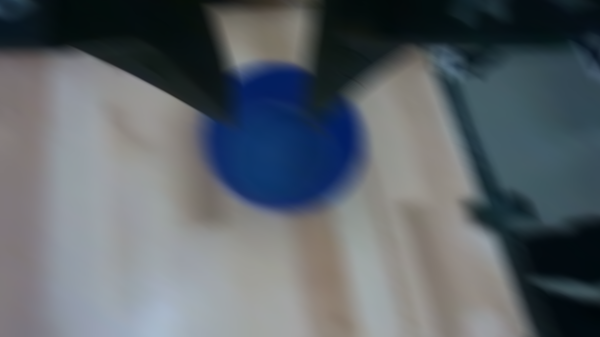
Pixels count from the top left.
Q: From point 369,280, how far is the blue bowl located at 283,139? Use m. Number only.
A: 0.138
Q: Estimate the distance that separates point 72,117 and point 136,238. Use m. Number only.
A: 0.118
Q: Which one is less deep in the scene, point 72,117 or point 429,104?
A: point 72,117
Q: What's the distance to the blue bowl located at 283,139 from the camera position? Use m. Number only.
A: 0.260
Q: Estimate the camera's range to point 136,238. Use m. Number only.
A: 0.236
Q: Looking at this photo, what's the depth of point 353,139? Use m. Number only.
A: 0.260
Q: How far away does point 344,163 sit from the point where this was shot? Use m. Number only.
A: 0.255
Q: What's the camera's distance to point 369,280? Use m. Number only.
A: 0.251
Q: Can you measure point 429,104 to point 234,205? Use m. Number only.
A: 0.213
